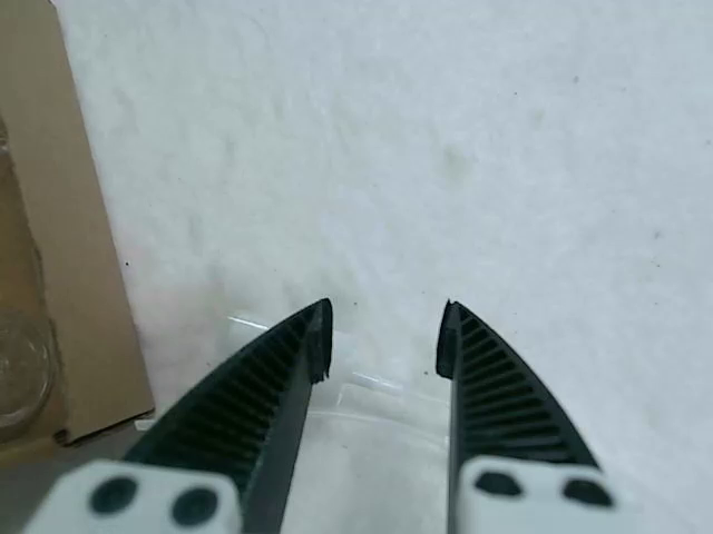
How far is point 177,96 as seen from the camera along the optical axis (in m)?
0.195

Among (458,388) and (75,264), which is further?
(75,264)

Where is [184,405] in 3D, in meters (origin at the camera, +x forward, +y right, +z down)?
(0.093, -0.033, 0.025)

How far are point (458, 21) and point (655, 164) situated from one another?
92 millimetres

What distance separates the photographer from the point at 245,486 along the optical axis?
0.253 feet

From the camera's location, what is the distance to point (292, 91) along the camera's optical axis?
0.637 feet

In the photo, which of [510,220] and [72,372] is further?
[510,220]

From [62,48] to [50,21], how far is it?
1.1 cm

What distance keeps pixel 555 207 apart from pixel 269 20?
5.22 inches

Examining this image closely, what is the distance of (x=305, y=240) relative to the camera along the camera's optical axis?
0.605 ft

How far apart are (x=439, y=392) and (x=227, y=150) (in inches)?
4.66

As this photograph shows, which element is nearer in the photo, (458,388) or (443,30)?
(458,388)

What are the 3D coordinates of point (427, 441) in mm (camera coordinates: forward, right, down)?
(172, 21, 59)

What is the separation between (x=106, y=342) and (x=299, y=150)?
94mm

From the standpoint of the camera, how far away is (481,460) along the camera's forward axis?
82 millimetres

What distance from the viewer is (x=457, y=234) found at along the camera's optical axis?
183mm

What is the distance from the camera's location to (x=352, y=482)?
170 mm

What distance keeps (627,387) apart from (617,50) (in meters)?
0.127

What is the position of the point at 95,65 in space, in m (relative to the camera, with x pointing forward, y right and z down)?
(0.198, -0.106, -0.080)

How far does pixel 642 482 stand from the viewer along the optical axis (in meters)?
0.168

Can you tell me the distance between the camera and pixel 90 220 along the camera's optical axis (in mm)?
173
